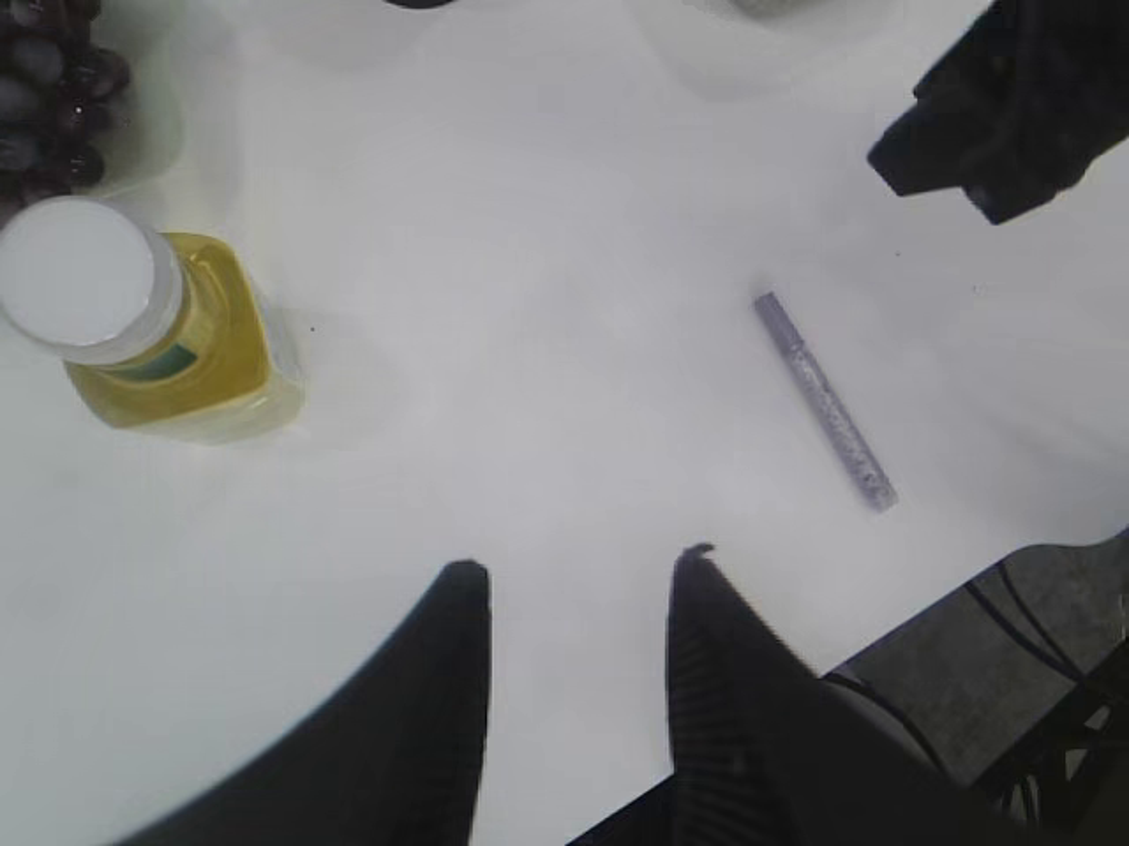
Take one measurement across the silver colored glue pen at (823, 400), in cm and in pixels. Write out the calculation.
Real size ≈ 13.1 cm
Opposite edges: (760, 296), (887, 507)
Size in the image = √((887 - 760)² + (507 - 296)²) = 246 px
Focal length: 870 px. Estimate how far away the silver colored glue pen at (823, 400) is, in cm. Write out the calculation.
Distance from the camera = focal length × real size / size in the image = 870 × 13.1 / 246 = 46.3 cm
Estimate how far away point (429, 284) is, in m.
0.433
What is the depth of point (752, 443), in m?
0.456
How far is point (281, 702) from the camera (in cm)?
40.2
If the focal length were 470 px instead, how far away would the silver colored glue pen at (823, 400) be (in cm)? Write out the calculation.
Distance from the camera = focal length × real size / size in the image = 470 × 13.1 / 246 = 25.0 cm
